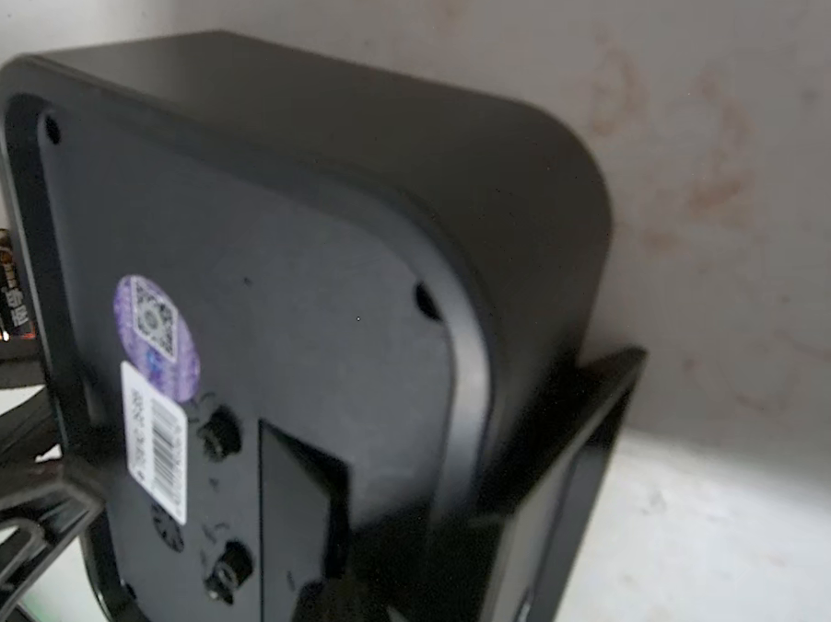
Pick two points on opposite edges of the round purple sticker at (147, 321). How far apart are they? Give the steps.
Real size ≈ 2.2 cm
Endpoints: (127, 275), (184, 401)
Apparent size = √((184 - 127)² + (401 - 275)²) = 138 px
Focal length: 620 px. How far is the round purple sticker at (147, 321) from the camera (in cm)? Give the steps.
Depth = focal length · real size / apparent size = 620 · 2.2 / 138 = 9.9 cm
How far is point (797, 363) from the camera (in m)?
0.08
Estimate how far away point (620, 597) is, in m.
0.11
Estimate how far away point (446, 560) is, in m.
0.07
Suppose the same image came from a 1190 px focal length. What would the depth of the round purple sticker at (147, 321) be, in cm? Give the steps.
Depth = focal length · real size / apparent size = 1190 · 2.2 / 138 = 19.0 cm
